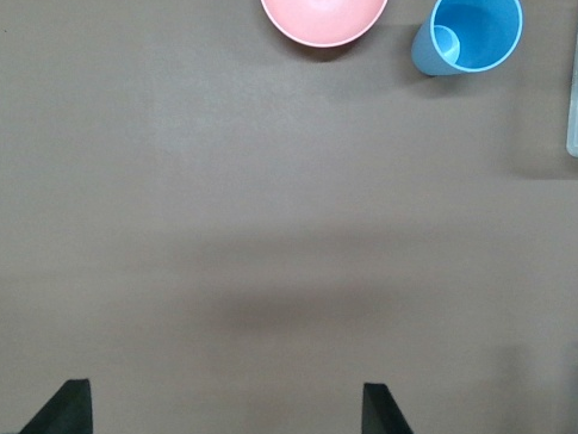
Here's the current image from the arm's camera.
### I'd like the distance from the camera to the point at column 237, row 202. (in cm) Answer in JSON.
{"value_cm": 54.6}

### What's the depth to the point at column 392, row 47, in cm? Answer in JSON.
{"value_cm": 53.1}

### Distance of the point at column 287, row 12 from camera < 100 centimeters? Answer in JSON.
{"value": true}

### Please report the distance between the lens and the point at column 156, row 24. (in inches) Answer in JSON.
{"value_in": 20.4}

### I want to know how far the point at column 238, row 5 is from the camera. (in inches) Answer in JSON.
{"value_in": 20.4}

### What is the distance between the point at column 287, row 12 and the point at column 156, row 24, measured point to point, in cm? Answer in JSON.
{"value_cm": 14.9}

